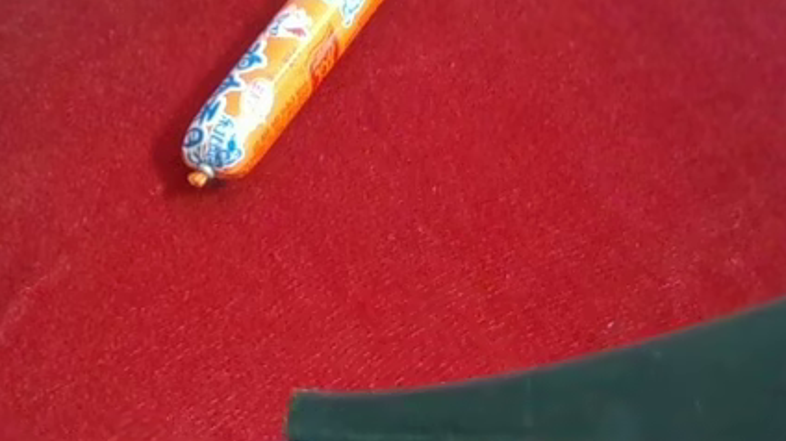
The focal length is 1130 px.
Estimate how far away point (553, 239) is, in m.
0.458
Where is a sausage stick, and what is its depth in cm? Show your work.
Position in the image: (297, 45)
Endpoints: (269, 27), (329, 73)
Size in pixels = sqrt((329 - 269)**2 + (73 - 27)**2) = 76 px
Physical size ~ 3.0 cm
Depth = focal length * physical size / size in pixels = 1130 * 3.0 / 76 = 44.6 cm
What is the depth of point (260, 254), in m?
0.420
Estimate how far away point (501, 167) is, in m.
0.464
